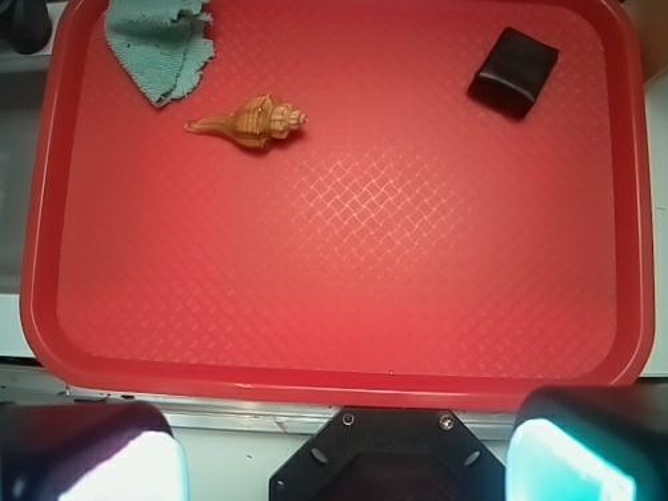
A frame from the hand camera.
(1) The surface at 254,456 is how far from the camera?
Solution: ~29.4 cm
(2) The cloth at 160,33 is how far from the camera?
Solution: ~30.9 cm
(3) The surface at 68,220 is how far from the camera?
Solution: ~30.6 cm
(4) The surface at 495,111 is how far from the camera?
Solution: ~31.5 cm
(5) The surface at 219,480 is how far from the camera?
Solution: ~29.2 cm
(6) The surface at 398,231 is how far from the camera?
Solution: ~30.3 cm
